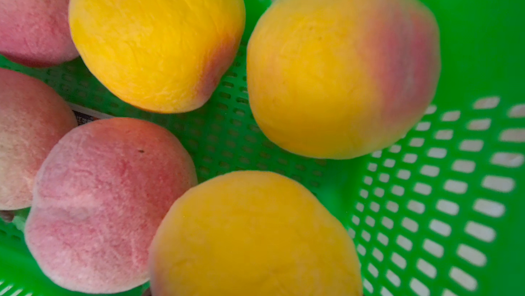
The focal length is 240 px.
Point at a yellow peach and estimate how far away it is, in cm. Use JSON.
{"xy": [254, 269], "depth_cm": 6.7}
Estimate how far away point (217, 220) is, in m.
0.073
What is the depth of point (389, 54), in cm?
8.5
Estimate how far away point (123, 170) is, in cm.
10.0
